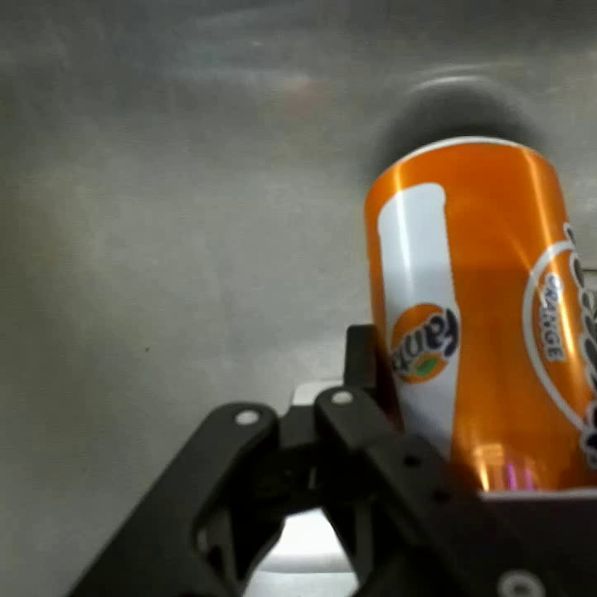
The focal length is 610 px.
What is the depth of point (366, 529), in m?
0.104
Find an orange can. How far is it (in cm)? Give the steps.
Location: (487, 249)
Endpoints: (380, 342), (588, 300)
Apparent size = √((588 − 380)² + (342 − 300)²) = 212 px
Actual size ≈ 5.2 cm
Depth = focal length × actual size ÷ apparent size = 610 × 5.2 ÷ 212 = 15.0 cm
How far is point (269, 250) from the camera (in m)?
0.201
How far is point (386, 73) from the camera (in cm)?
15.9
